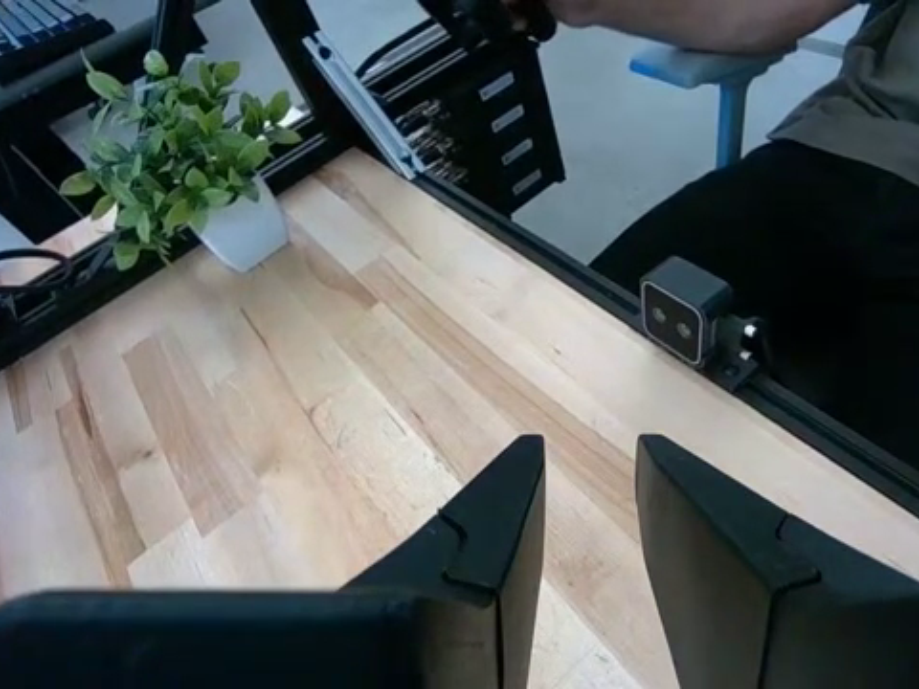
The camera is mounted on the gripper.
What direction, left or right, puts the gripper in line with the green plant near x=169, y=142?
Left
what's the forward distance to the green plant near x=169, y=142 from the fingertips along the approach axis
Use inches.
13.9 in
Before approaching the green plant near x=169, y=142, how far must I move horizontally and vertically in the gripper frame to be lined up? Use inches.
10.5 in left, 1.8 in up
